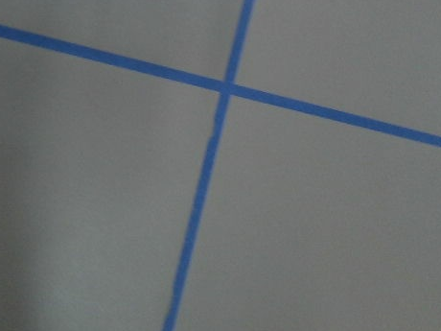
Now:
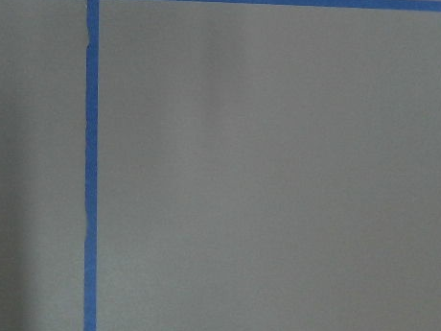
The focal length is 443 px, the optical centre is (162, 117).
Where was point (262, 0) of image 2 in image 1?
[379, 127]
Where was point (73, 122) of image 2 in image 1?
[188, 208]
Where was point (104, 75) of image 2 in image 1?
[225, 169]
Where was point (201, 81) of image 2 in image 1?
[310, 191]
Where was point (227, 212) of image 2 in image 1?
[307, 318]
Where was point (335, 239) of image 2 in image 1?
out of view
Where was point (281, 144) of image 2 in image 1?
[367, 263]
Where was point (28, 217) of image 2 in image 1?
[129, 290]
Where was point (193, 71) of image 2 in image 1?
[305, 181]
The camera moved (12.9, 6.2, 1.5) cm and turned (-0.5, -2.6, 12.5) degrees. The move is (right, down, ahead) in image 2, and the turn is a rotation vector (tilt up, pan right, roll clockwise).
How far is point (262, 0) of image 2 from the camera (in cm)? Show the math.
Match in image 1: (379, 127)
Lens distortion: small
With the camera's turn undone = (379, 127) rotated by (0.5, 2.6, -12.5) degrees = (401, 73)
Shift in x = 401 - 262 = 139 px
Pixels from centre = 401 - 162 = 239 px
Depth = (focal length · move right - pixels from centre · move ahead) / shift = (443 · 12.9 - 239 · 1.5) / 139 = (5714.7 - 358.5) / 139 = 5356.2 / 139 = 38.5 cm
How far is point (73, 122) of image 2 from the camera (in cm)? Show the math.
Match in image 1: (188, 208)
Lens distortion: small
With the camera's turn undone = (188, 208) rotated by (0.5, 2.6, -12.5) degrees = (227, 194)
Shift in x = 227 - 73 = 154 px
Pixels from centre = 227 - 162 = 65 px
Depth = (focal length · move right - pixels from centre · move ahead) / shift = (443 · 12.9 - 65 · 1.5) / 154 = (5714.7 - 97.5) / 154 = 5617.2 / 154 = 36.5 cm
